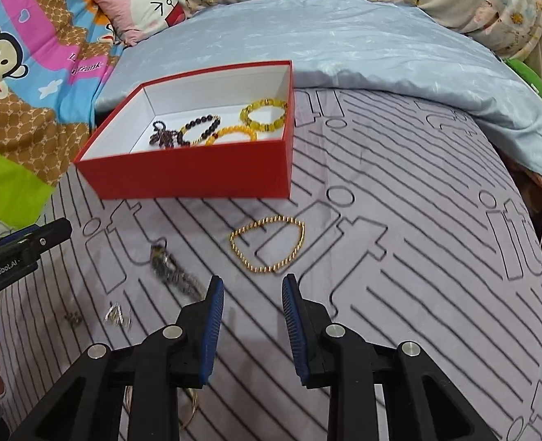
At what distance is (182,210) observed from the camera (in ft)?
0.768

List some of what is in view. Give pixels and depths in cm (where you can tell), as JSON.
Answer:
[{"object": "striped bed cover", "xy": [414, 273], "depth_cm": 17.5}, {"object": "thin bangle", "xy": [191, 409]}, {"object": "dark tangled chain", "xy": [173, 271]}, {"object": "gold chain bracelet", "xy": [268, 247]}]

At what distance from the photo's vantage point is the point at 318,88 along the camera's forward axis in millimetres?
346

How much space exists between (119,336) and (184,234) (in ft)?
0.356

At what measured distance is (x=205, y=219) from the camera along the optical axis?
0.225 m

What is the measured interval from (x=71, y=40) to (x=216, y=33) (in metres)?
0.436

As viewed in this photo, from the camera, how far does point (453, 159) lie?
0.239m

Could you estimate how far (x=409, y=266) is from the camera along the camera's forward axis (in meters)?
0.179

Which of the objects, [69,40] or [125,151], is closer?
[125,151]

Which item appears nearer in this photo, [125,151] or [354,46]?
[125,151]

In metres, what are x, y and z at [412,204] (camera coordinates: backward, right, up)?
(-0.211, 0.132, 0.015)

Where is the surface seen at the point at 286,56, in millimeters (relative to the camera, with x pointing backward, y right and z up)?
(-358, 31, 270)

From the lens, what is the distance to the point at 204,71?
0.977 ft

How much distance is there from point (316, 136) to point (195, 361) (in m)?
0.263

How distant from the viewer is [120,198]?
254 millimetres

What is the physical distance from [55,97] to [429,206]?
0.655 m

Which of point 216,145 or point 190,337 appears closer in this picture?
point 190,337

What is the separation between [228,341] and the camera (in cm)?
16.4
